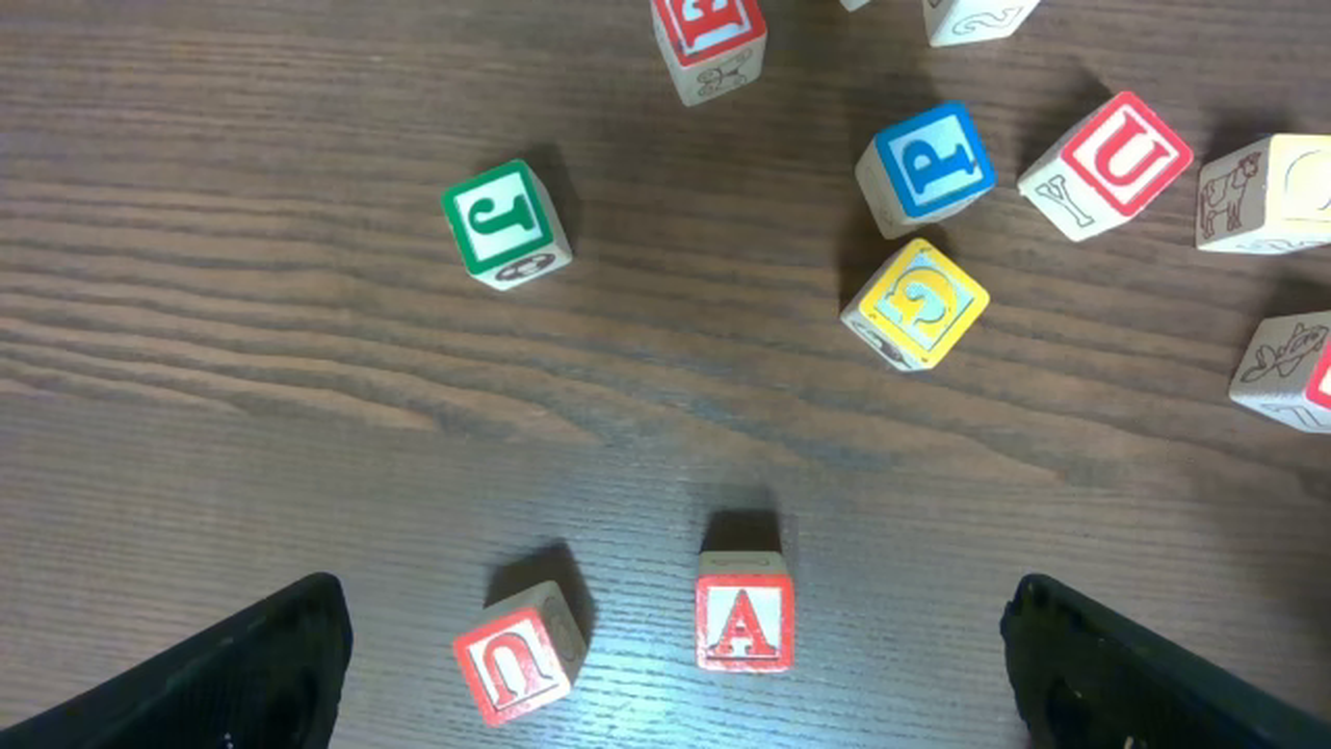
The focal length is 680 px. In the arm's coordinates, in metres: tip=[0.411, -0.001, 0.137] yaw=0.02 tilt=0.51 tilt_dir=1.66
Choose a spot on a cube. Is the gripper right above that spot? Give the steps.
Cube: pixel (743, 621)
Going straight down, the gripper lands at: (683, 492)
Offset right in the picture ≈ 0.019 m
Offset up in the picture ≈ -0.035 m
Picture right, in the arm's axes = (cos(yaw), sin(yaw)) = (cos(0.02), sin(0.02)) = (1.000, 0.020)
Picture up, in the arm's axes = (-sin(yaw), cos(yaw)) = (-0.020, 1.000)
Move = offset right × picture right + offset up × picture up = 0.019 × (1.000, 0.020) + (-0.035) × (-0.020, 1.000) = (0.020, -0.035) m
New position = tip + move = (0.411, -0.001) + (0.020, -0.035) = (0.431, -0.036) m
Length of the move = √(0.020² + (-0.035)²) = 0.040 m
Lined up (within 0.02 m)? 0.040 ≥ 0.02, so no
